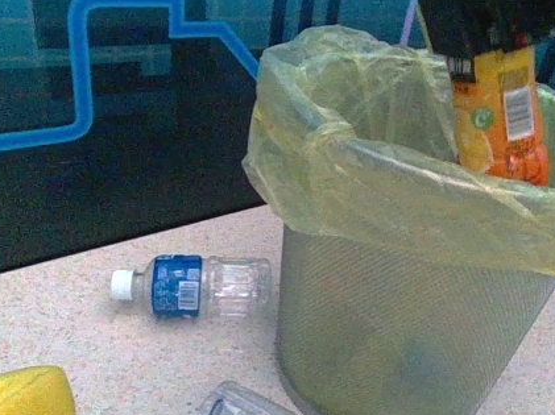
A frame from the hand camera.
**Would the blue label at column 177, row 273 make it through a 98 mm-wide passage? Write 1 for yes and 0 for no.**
1

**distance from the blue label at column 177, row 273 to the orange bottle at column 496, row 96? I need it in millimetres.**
about 344 mm

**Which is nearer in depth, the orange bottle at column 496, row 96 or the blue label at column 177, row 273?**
the orange bottle

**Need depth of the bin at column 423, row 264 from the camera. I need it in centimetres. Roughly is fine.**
about 32 cm

